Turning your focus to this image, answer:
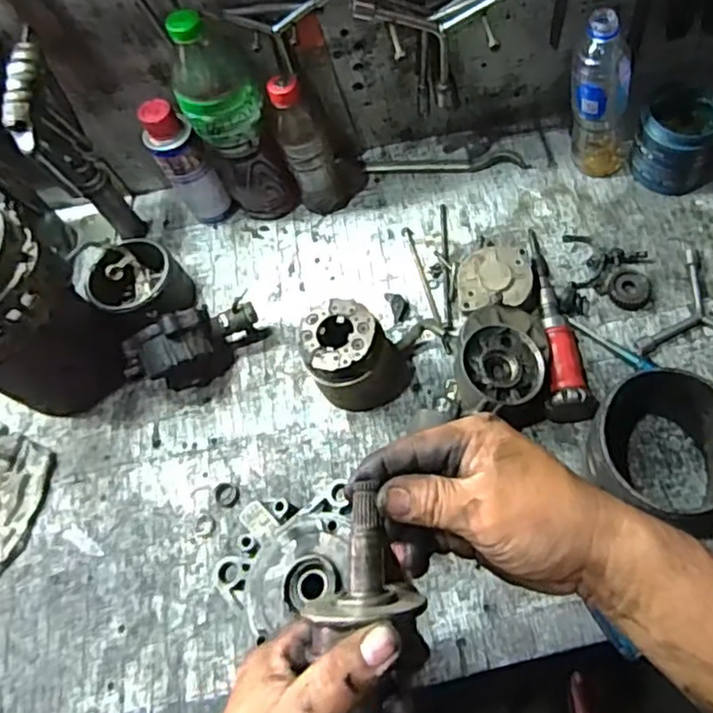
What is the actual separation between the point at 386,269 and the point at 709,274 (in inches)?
14.35

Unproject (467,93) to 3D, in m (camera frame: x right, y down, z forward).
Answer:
(0.136, -0.321, 0.738)

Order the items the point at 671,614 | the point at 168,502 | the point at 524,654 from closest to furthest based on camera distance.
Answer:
the point at 671,614 → the point at 524,654 → the point at 168,502

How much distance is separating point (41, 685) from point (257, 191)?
0.491m

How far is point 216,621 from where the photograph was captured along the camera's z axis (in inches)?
25.72

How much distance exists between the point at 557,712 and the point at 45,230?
119.8cm

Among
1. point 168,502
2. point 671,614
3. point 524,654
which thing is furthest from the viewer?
point 168,502

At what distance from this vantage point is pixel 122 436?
742mm

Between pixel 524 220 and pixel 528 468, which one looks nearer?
pixel 528 468

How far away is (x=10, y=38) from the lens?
24.64 inches

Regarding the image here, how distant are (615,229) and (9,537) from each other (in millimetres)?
685

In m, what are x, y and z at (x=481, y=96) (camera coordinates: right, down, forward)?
(0.154, -0.322, 0.745)

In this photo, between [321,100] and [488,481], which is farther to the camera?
[321,100]

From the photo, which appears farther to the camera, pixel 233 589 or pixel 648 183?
pixel 648 183

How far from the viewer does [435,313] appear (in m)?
0.716

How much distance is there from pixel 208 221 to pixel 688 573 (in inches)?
25.78

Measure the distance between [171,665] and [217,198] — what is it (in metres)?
0.464

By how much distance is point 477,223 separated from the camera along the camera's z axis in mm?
749

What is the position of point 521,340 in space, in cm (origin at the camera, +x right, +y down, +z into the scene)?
(16.3, -2.0, 61.7)

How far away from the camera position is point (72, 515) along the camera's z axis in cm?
71.8

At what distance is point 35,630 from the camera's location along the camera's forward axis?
686 mm

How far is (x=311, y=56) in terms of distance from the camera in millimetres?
663

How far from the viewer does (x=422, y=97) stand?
2.261 feet
